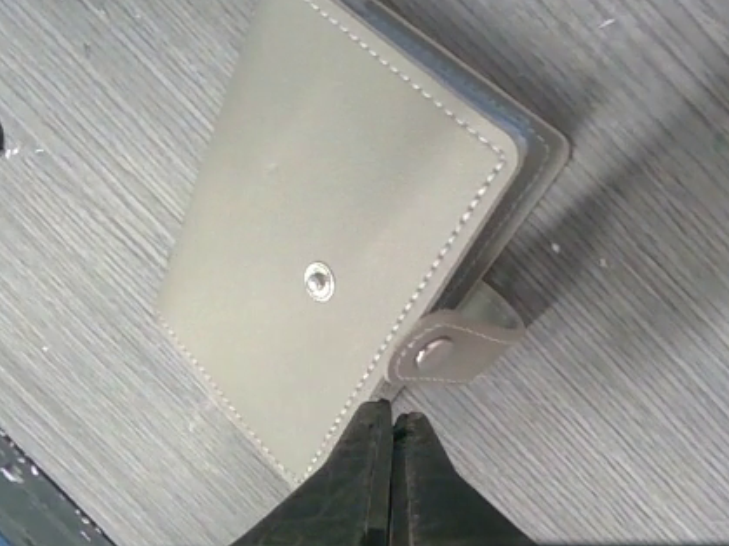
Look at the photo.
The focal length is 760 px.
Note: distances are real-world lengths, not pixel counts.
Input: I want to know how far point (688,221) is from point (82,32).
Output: about 16.7 centimetres
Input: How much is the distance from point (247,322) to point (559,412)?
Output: about 8.5 centimetres
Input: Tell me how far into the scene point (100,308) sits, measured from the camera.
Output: about 25.5 centimetres
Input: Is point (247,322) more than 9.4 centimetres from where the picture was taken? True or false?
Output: true
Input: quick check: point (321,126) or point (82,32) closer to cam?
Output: point (321,126)
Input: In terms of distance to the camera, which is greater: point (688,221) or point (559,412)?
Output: point (559,412)
